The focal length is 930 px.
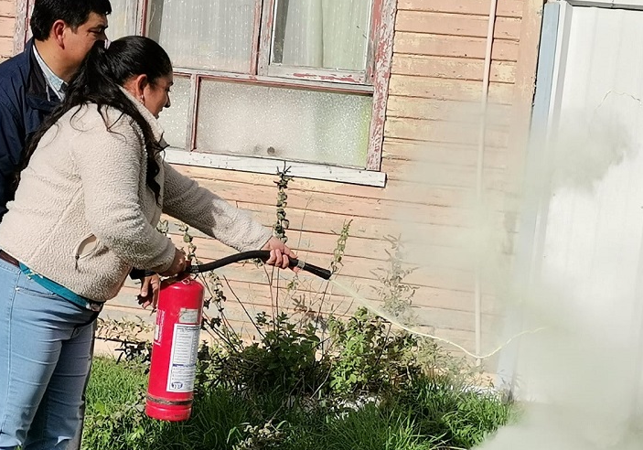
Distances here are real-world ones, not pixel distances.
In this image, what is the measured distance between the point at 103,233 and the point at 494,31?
3.69m

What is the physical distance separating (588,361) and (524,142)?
4.67 ft

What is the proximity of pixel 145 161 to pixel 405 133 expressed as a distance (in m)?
3.22

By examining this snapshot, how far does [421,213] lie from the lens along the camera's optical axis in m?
6.02

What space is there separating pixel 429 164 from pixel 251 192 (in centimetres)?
119

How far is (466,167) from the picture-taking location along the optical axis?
19.5 ft

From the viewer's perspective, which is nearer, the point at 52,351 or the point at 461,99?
the point at 52,351

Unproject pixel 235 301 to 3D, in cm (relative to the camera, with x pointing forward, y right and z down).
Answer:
(625, -58, 51)

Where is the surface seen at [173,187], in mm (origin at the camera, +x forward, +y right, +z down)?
(3546, -561, -140)

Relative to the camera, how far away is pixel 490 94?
19.3ft

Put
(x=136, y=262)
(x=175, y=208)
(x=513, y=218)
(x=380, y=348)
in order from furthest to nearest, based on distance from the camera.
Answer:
(x=513, y=218)
(x=380, y=348)
(x=175, y=208)
(x=136, y=262)

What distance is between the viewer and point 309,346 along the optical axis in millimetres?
4895

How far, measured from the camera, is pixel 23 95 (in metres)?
3.37

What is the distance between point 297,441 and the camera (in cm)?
436

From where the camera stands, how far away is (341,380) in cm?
472

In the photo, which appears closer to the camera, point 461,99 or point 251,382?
point 251,382

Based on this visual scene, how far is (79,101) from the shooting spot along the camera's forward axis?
299 centimetres

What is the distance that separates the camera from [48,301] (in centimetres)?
296

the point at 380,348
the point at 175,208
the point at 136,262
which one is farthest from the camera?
the point at 380,348

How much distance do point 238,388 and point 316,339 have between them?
0.48 metres

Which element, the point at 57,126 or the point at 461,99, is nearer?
the point at 57,126

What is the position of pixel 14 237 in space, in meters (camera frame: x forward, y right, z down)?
(2.95, -0.97, 0.04)

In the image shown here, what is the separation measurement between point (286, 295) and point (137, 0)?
2260 millimetres
